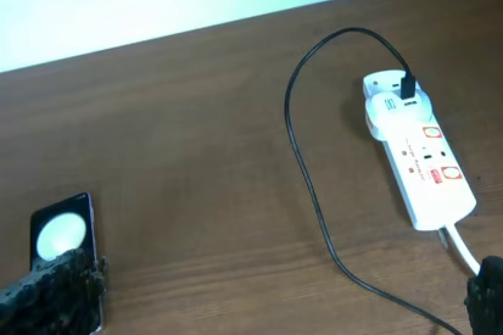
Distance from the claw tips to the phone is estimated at 0.45 m.
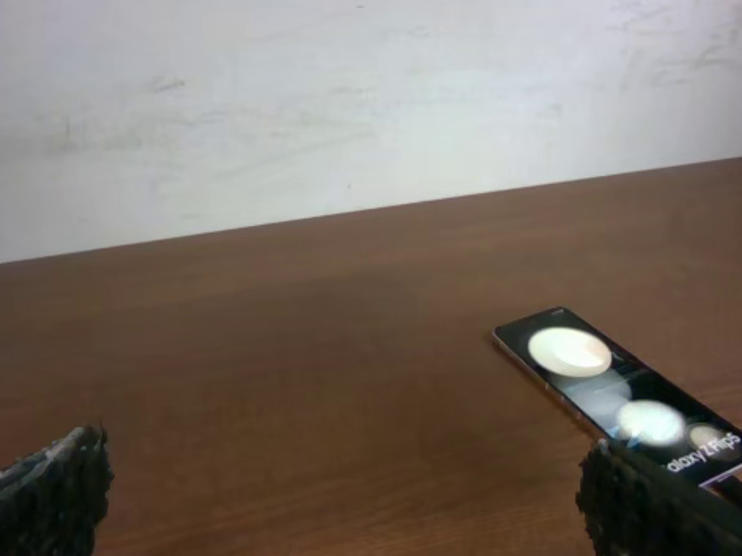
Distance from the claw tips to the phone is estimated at 0.29 m.
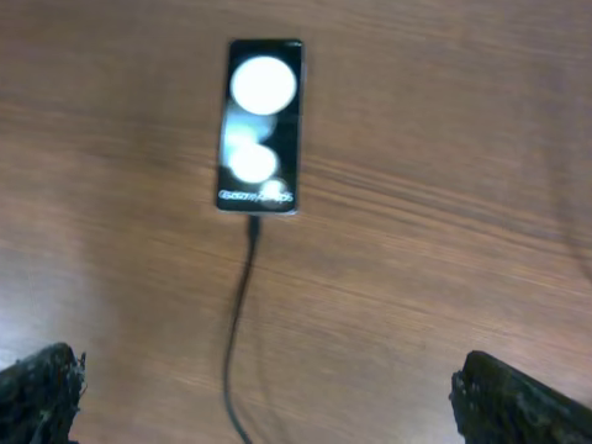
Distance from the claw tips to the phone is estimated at 0.30 m.
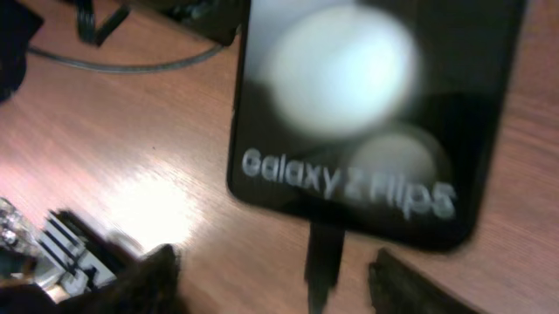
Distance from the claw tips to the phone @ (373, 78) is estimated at 0.06 m.
